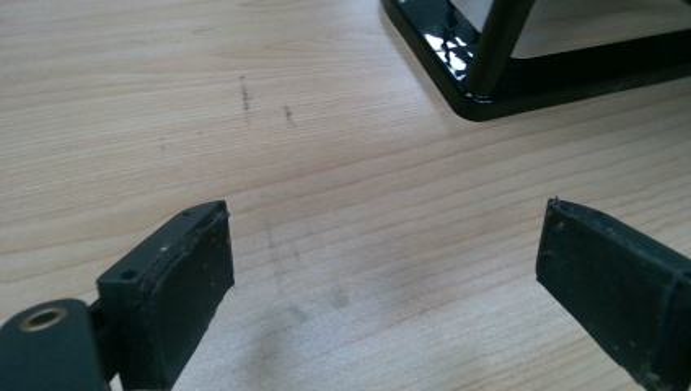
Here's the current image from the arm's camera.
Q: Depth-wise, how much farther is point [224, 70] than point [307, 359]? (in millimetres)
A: 88
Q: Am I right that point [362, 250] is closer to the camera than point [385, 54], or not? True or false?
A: true
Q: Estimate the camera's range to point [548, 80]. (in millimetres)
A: 192
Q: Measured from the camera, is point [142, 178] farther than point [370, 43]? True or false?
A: false
